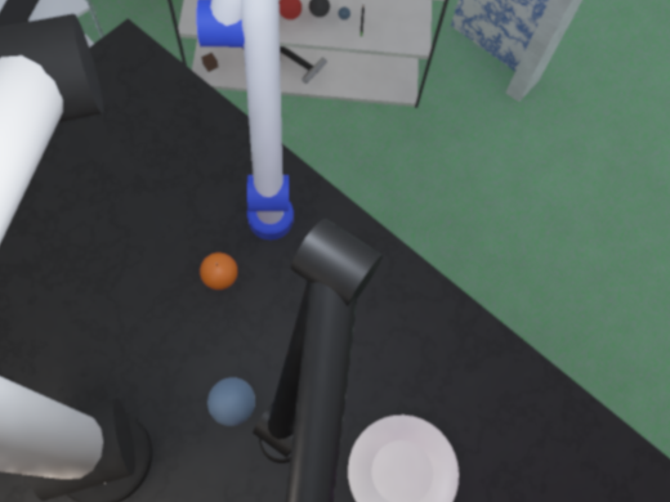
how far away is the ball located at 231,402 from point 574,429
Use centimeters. 55.8
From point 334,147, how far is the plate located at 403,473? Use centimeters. 138.1
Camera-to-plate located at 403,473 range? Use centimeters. 109.8
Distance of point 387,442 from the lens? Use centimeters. 111.3
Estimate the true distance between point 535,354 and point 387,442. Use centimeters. 29.7
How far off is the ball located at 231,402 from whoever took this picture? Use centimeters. 105.7
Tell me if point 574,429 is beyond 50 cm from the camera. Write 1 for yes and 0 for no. 1
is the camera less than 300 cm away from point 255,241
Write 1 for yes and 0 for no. 1
